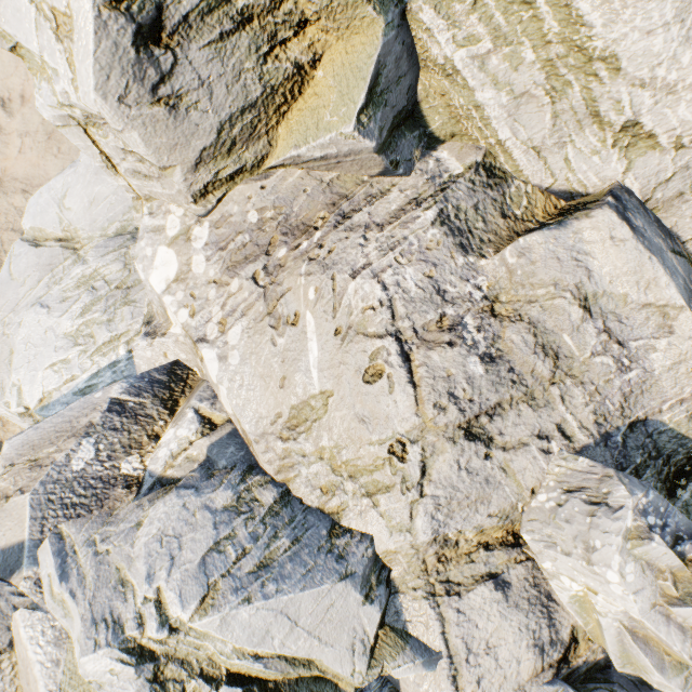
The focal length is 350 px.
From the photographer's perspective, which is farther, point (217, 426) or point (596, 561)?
point (217, 426)

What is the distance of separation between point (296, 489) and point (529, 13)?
9.26 m

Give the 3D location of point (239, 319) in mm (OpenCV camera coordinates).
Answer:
(-2291, -570, 7441)

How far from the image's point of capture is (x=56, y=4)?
515cm

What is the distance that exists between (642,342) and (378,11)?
25.2 feet

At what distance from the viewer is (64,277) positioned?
11.7m

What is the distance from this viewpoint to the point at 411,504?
20.9 feet

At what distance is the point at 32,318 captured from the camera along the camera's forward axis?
38.1 feet

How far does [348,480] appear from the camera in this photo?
6680 millimetres

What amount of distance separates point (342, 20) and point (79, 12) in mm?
4039

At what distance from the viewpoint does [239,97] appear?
21.5 feet

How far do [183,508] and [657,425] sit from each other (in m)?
9.58

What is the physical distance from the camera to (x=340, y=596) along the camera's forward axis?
19.4 feet

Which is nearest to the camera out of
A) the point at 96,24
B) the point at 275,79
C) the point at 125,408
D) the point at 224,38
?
the point at 96,24

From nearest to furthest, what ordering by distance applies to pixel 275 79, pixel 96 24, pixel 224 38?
pixel 96 24 < pixel 224 38 < pixel 275 79

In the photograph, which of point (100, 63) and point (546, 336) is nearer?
point (100, 63)

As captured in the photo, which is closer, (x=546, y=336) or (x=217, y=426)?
(x=546, y=336)

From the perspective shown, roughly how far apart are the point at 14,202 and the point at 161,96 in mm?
23316

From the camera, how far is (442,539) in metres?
6.43

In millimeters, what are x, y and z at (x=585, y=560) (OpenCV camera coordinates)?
(3904, 3499, 5641)

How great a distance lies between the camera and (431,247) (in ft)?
22.5

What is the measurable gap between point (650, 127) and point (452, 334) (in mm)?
4919

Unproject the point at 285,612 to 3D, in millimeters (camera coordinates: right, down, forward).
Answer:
(-988, 4387, 5695)
